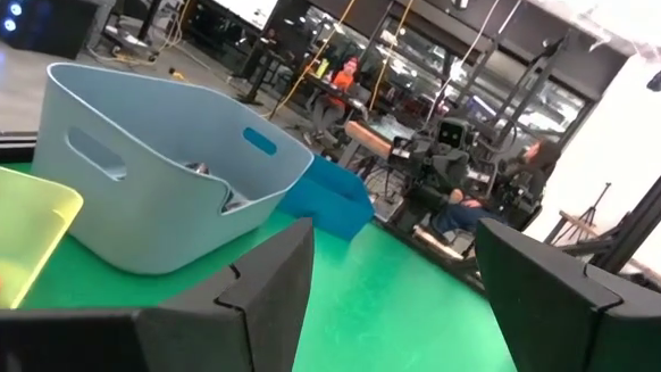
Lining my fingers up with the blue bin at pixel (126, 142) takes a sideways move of 17.8 cm to the left.
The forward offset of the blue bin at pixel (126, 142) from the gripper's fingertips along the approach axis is 15.3 cm.
